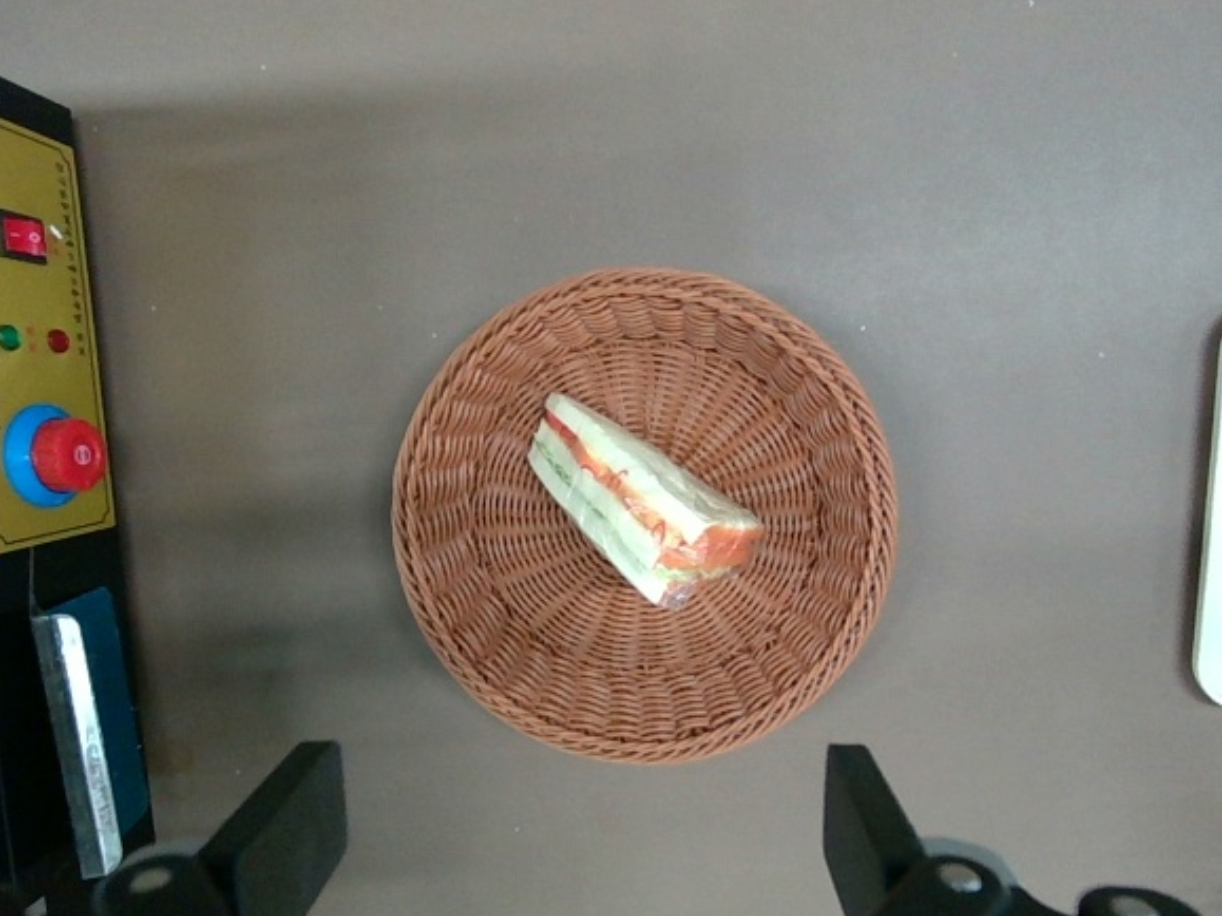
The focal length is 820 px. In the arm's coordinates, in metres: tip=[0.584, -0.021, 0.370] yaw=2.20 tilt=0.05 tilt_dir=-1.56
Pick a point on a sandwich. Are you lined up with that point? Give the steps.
Sandwich: pixel (642, 505)
Going straight down, the gripper lands at: (646, 531)
Offset right in the picture ≈ -0.003 m
Offset up in the picture ≈ 0.012 m
Picture right, in the arm's axes = (cos(yaw), sin(yaw)) = (cos(2.20), sin(2.20)) = (-0.589, 0.808)
Picture up, in the arm's axes = (-sin(yaw), cos(yaw)) = (-0.808, -0.589)
Move = offset right × picture right + offset up × picture up = -0.003 × (-0.589, 0.808) + 0.012 × (-0.808, -0.589) = (-0.008, -0.009) m
Target = tip + move = (0.584, -0.021) + (-0.008, -0.009) = (0.576, -0.030) m
Length of the move = √((-0.008)² + (-0.009)²) = 0.012 m
Lined up (within 0.02 m)? 0.012 < 0.02, so yes
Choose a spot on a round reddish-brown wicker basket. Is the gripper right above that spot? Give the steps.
Round reddish-brown wicker basket: pixel (446, 526)
Going straight down, the gripper lands at: (646, 531)
Offset right in the picture ≈ -0.129 m
Offset up in the picture ≈ -0.012 m
Picture right, in the arm's axes = (cos(yaw), sin(yaw)) = (cos(2.20), sin(2.20)) = (-0.589, 0.808)
Picture up, in the arm's axes = (-sin(yaw), cos(yaw)) = (-0.808, -0.589)
Move = offset right × picture right + offset up × picture up = -0.129 × (-0.589, 0.808) + (-0.012) × (-0.808, -0.589) = (0.086, -0.097) m
Target = tip + move = (0.584, -0.021) + (0.086, -0.097) = (0.670, -0.118) m
Length of the move = √(0.086² + (-0.097)²) = 0.130 m
Lined up (within 0.02 m)? 0.130 ≥ 0.02, so no
